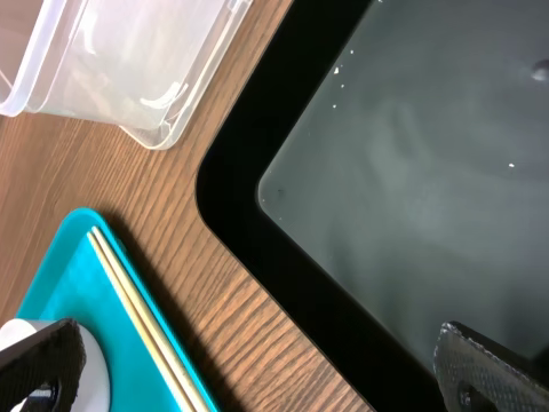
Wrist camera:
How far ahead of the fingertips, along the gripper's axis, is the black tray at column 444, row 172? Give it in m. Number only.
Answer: 0.083
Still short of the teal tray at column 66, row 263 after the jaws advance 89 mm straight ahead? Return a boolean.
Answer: true
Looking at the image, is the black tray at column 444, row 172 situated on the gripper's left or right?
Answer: right
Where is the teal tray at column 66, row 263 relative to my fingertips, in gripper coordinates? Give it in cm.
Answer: left by 17.3, down by 11.6, forward by 20.8
